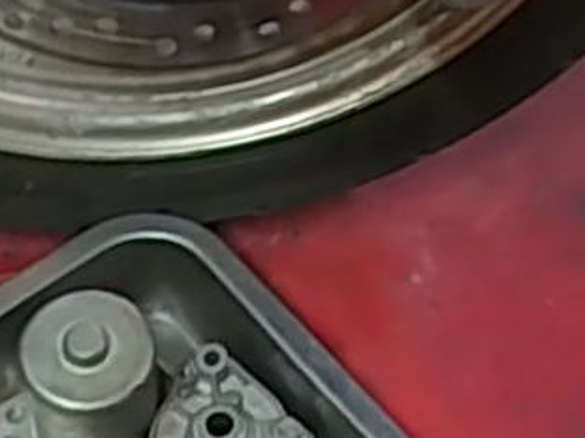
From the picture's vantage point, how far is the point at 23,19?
0.408 m

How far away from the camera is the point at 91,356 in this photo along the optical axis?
17.51 inches

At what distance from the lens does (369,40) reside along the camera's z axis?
48.7 cm

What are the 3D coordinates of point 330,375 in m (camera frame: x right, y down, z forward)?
(0.015, 0.061, 0.476)

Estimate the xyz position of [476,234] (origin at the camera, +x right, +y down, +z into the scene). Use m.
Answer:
(0.087, 0.007, 0.569)

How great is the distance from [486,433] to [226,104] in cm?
17.7

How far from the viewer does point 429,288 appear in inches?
21.69

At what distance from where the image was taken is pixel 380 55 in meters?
0.487

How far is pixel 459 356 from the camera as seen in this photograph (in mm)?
535

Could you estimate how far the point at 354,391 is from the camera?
0.474 m

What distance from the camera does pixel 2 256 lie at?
0.545m

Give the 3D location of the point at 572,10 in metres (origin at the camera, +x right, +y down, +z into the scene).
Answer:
(0.109, -0.081, 0.471)

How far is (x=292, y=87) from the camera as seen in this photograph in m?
0.494

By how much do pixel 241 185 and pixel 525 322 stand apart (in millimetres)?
144

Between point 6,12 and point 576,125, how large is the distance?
304 mm

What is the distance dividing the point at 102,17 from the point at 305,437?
7.17 inches
